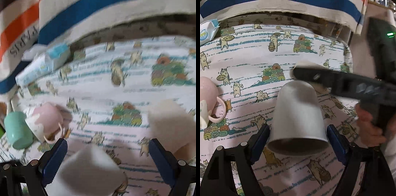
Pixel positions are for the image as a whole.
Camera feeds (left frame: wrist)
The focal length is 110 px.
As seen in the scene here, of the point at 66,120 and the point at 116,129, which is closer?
the point at 116,129

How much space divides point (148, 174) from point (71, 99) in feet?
0.846

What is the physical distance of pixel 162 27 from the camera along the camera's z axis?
9.70 inches

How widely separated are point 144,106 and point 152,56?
0.108 m

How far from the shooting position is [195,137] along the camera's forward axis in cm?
9.1

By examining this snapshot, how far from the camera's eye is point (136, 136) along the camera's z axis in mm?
210

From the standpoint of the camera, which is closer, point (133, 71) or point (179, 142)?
point (179, 142)

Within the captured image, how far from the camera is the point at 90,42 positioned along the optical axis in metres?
0.353

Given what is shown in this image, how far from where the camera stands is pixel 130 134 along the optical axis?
22.2 cm

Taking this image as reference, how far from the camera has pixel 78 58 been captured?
1.077ft

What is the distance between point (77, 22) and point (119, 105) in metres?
0.250

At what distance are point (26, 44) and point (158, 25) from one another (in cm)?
43.4

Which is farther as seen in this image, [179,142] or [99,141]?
[99,141]

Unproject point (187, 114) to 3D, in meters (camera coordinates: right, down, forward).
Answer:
(0.137, 0.022, 0.130)

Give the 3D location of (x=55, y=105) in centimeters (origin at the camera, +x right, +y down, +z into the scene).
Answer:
(-13.7, 2.3, 34.5)

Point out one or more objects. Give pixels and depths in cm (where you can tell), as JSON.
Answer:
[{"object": "beige cup", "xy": [173, 124], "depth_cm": 12.9}, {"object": "white cup", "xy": [88, 178]}, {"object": "striped towel", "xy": [89, 13], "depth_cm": 21.6}]

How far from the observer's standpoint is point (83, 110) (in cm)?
31.0

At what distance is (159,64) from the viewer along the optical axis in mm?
174
